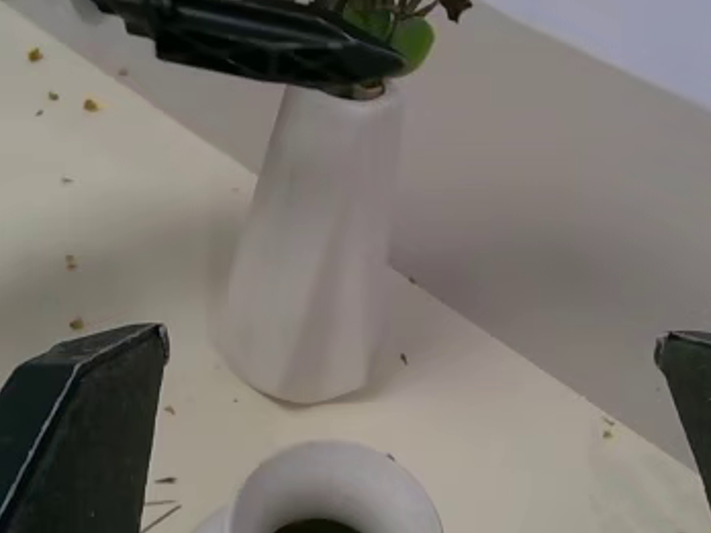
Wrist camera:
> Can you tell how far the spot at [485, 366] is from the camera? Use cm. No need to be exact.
approx. 43 cm
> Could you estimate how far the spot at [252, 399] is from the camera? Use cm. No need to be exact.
approx. 38 cm
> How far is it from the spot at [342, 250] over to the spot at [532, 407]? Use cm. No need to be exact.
approx. 15 cm
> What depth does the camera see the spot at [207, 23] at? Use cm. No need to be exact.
approx. 25 cm
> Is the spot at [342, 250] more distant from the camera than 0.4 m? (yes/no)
no
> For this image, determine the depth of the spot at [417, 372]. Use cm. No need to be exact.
approx. 41 cm
